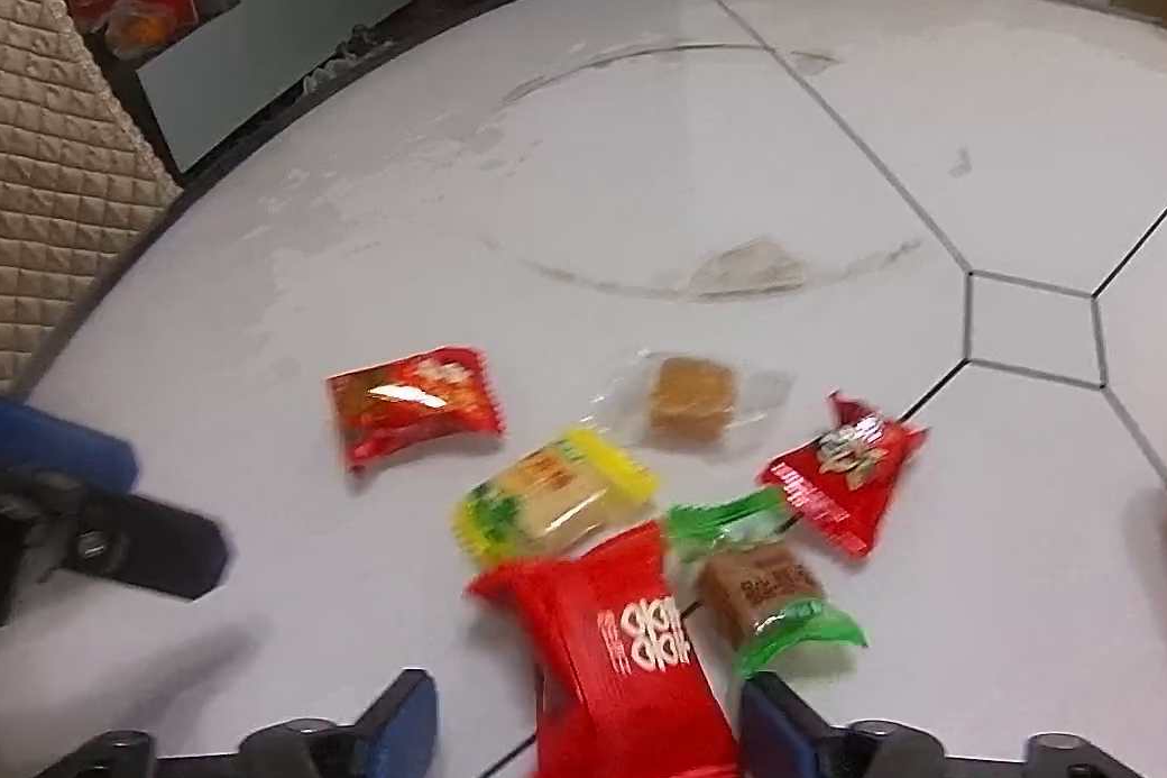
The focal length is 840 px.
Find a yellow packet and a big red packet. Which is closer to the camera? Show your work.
Yellow packet: at (548, 492), depth: about 20.2 cm
Big red packet: at (622, 678), depth: about 15.7 cm
Compare the depths: 15.7 < 20.2
Answer: big red packet
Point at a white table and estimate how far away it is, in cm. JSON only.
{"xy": [981, 139], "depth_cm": 30.5}
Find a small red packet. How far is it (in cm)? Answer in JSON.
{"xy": [846, 469], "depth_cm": 18.8}
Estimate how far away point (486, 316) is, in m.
0.267
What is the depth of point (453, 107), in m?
0.379
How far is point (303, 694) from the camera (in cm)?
19.0
